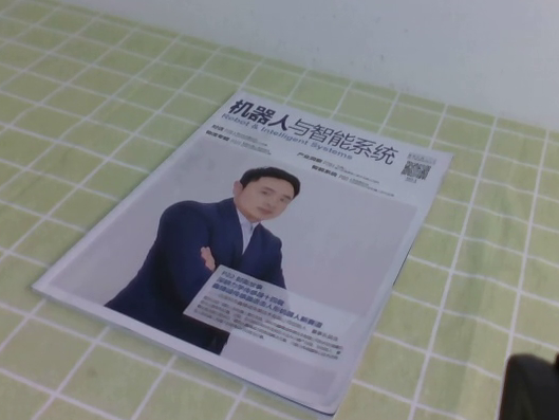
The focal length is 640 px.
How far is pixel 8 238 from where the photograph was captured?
1.463 ft

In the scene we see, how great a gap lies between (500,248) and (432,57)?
20.9cm

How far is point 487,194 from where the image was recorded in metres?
0.524

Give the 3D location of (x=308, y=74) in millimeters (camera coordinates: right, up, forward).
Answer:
(28, 134, 639)

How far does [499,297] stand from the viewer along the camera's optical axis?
0.441 m

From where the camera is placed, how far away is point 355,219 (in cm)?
48.8

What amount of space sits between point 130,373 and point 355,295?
15.4 centimetres

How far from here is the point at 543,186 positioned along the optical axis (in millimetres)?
537

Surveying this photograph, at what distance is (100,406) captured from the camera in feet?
1.176

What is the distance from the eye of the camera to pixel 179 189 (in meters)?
0.497

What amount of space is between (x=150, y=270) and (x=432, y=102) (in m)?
0.331

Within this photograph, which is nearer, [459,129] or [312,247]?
[312,247]

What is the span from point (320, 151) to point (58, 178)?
211mm

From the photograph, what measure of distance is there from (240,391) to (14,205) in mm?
223

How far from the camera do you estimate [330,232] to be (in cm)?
47.5

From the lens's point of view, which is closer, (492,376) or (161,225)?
(492,376)

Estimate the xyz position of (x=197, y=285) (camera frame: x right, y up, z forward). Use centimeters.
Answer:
(-5.5, -5.0, 42.8)

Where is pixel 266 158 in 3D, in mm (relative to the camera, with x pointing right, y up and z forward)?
(-11, 43, 535)

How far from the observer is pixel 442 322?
422 millimetres

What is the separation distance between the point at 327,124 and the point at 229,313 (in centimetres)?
23.2

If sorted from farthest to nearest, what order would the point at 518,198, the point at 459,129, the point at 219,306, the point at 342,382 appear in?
the point at 459,129 → the point at 518,198 → the point at 219,306 → the point at 342,382

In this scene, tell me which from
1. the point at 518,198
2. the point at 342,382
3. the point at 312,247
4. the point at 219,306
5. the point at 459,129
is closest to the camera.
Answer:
the point at 342,382

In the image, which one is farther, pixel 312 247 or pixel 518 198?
pixel 518 198
